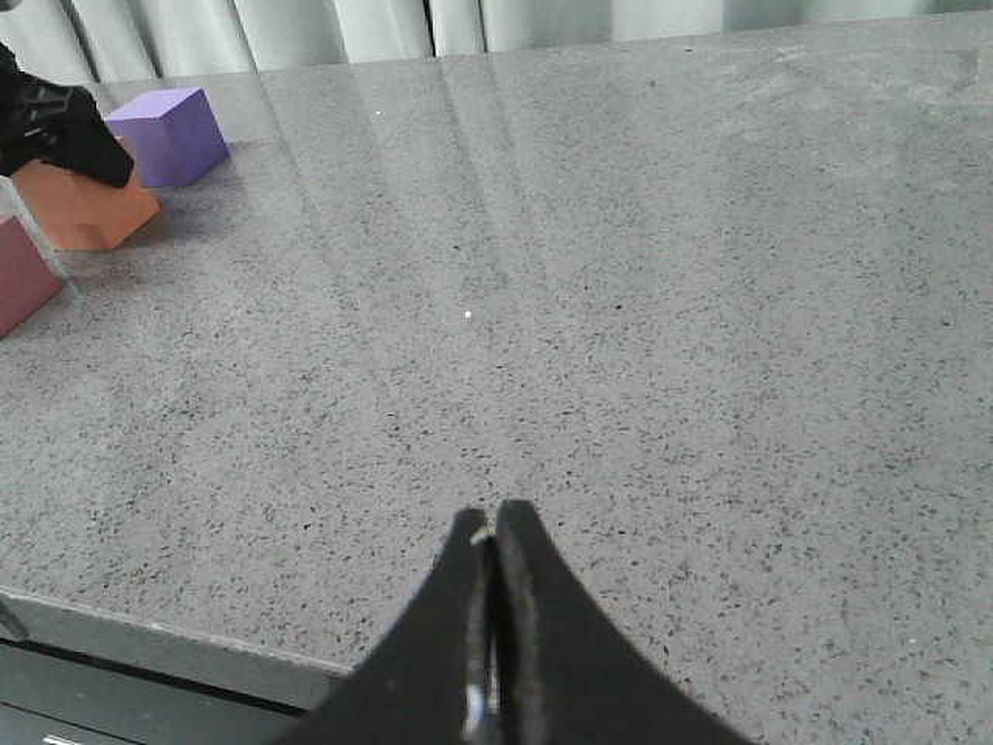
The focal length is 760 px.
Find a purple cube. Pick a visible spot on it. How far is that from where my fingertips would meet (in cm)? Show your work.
Where the fingertips would meet: pixel (511, 564), depth ≈ 11.7 cm
Purple cube: pixel (171, 131), depth ≈ 61.1 cm
Forward = object depth − fingertip depth = 61.1 − 11.7 = 49.4 cm
Right of the fingertips ≈ -25.7 cm
Down from the fingertips ≈ -20.9 cm
Distance = √(forward² + right² + down²) = √(49.4² + (-25.7)² + (-20.9)²) = 59.5 cm
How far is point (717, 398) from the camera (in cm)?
33.7
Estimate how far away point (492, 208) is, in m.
0.51
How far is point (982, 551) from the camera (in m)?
0.26
